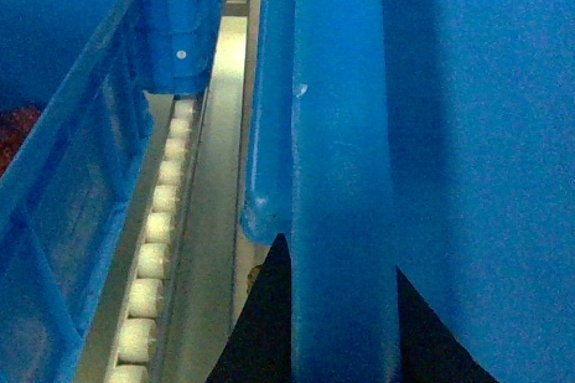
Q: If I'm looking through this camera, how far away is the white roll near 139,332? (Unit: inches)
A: 14.7 in
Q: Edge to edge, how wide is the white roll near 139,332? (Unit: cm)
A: 2.6 cm
